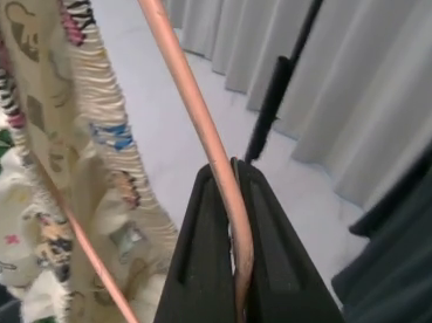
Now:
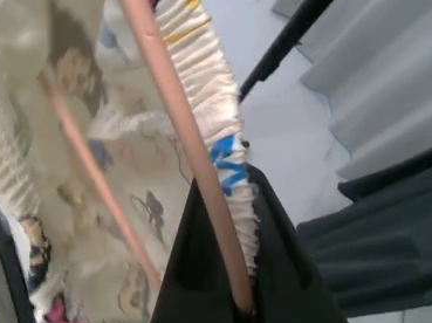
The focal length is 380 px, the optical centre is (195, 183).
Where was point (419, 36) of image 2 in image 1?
[379, 90]
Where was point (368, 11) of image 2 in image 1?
[327, 84]
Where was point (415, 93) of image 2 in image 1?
[395, 135]
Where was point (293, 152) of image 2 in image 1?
[307, 221]
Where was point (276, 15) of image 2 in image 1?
[252, 111]
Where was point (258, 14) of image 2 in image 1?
[236, 115]
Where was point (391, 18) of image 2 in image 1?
[349, 83]
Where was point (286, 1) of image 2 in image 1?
[256, 98]
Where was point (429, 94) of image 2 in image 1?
[408, 132]
